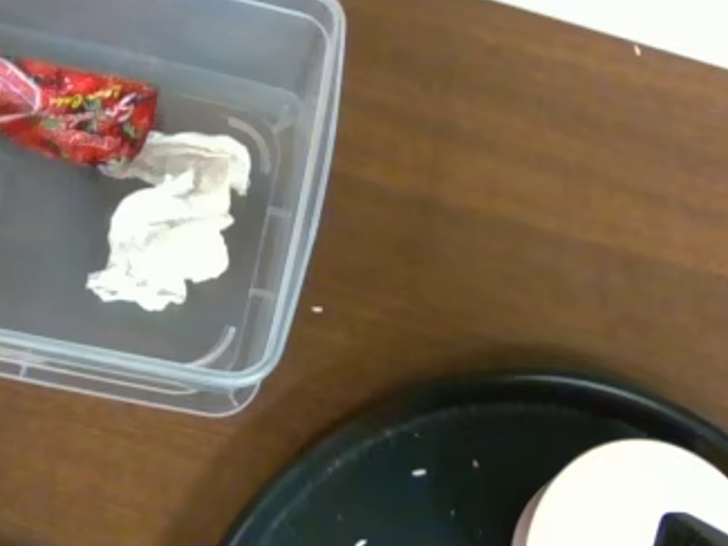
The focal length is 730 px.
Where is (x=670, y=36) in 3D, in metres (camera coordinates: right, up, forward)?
(0.197, 0.152, 0.490)

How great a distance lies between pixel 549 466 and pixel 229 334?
0.595 feet

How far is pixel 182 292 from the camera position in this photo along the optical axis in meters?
0.365

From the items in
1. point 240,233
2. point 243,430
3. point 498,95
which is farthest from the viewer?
point 498,95

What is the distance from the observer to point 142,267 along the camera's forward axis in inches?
13.94

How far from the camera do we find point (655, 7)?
1.536ft

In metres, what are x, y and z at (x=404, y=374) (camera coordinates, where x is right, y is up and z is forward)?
(0.021, -0.055, 0.391)

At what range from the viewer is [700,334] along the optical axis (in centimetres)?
43.6

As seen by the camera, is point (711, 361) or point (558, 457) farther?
point (711, 361)

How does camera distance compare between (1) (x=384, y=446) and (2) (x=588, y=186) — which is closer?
(1) (x=384, y=446)

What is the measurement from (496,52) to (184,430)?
0.993ft

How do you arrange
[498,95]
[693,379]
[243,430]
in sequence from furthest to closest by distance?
[498,95] → [693,379] → [243,430]

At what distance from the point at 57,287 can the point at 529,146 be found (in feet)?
0.941

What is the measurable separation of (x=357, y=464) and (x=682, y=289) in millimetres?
223

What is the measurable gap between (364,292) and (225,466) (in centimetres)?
12.0

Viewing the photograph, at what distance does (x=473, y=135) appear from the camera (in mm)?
451

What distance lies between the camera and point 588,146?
464 mm

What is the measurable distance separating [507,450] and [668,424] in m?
0.088

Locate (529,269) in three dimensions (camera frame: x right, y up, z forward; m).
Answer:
(0.094, 0.002, 0.428)

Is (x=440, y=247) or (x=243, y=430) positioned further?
(x=440, y=247)

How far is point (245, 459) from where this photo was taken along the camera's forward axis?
1.180 feet

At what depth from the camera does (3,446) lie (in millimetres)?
337

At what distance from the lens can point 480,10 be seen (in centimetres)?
48.3
